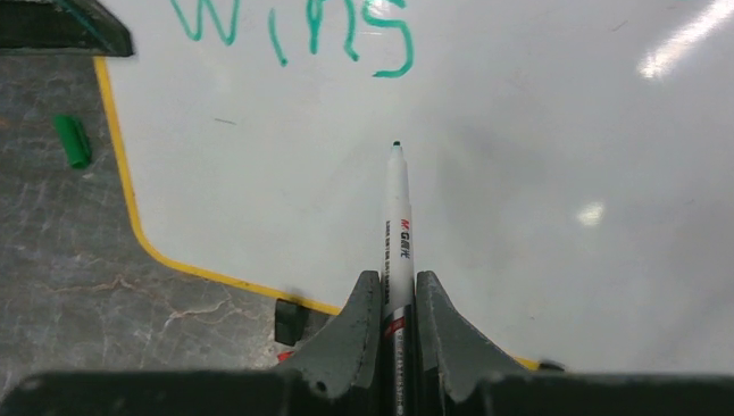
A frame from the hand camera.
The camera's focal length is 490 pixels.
In this photo, does the point at (348, 322) lie less than 5.4 in from the point the shot was taken from? Answer yes or no. -> yes
In this picture, how far from the camera is the point at (484, 319)? -> 10.2 in
Range to the point at (138, 8)? -> 9.2 in
Would you say the point at (328, 297) is behind the point at (693, 147), depth-wise, from the camera's view? Answer yes or no. -> yes
Which has the larger depth value, the point at (348, 269) or the point at (675, 261)? -> the point at (348, 269)
Any idea how far the point at (348, 322) is from the point at (328, 297)? -> 7.3 in
